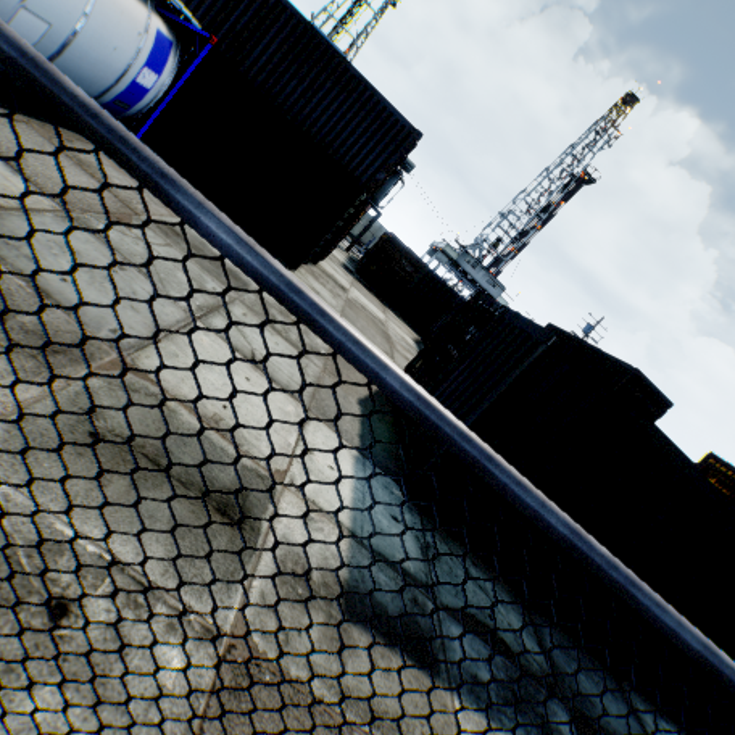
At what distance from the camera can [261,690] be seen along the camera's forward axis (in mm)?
3134

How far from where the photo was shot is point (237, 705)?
295cm

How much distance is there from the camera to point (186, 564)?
11.3 feet

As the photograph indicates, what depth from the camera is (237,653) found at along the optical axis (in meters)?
3.21

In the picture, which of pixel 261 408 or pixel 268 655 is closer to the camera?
pixel 268 655

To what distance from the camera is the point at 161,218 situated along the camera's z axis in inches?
364

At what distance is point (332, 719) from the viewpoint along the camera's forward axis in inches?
131

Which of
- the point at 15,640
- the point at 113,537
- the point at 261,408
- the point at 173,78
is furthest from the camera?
the point at 173,78

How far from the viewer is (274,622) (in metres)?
3.62

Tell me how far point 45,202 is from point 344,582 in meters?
5.51

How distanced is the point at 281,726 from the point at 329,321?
2870 millimetres

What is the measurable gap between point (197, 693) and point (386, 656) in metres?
1.80

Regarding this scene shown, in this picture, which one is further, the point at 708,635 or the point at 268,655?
the point at 708,635

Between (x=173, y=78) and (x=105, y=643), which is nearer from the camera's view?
(x=105, y=643)

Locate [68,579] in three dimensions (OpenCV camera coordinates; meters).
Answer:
(-1.54, 1.08, 2.82)

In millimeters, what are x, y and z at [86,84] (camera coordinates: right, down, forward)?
(-4496, -4574, 8335)

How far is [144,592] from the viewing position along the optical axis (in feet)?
4.45

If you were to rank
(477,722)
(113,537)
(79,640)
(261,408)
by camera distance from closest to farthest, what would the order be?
(79,640) < (113,537) < (477,722) < (261,408)

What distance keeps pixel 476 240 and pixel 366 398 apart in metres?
60.8

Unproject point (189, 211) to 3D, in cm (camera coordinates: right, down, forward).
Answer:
(-37, -33, 108)

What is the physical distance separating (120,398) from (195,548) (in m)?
1.46

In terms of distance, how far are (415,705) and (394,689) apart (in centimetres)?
21

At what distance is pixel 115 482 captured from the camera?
3.57 metres
